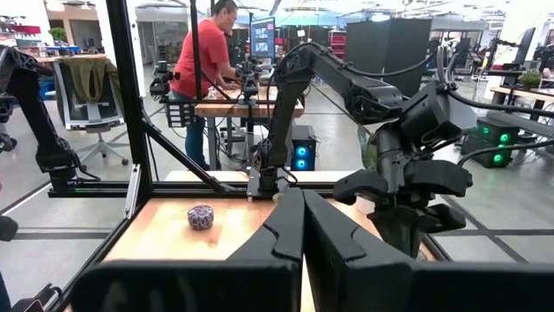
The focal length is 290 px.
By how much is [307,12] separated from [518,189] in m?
3.989

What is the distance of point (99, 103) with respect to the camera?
2854mm

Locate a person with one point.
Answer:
(206,62)

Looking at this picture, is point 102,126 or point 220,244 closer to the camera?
point 220,244

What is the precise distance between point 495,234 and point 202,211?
2.288 m

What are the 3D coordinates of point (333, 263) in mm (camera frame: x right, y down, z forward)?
(14, 26, 69)

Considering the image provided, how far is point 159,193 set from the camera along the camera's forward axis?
33.05 inches

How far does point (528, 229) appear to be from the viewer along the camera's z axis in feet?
6.989

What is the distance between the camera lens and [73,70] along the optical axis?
2644 millimetres

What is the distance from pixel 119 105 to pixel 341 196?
3108 mm

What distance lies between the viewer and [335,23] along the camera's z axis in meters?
5.071

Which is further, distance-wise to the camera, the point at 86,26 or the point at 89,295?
the point at 86,26

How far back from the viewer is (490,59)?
11.508ft

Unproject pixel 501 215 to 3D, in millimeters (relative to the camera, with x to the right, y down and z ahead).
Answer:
(1824, 483, 2306)

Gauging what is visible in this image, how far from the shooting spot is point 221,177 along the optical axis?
3.128 feet

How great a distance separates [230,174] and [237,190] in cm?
14.9

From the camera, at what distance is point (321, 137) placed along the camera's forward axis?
155.66 inches

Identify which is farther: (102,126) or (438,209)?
(102,126)
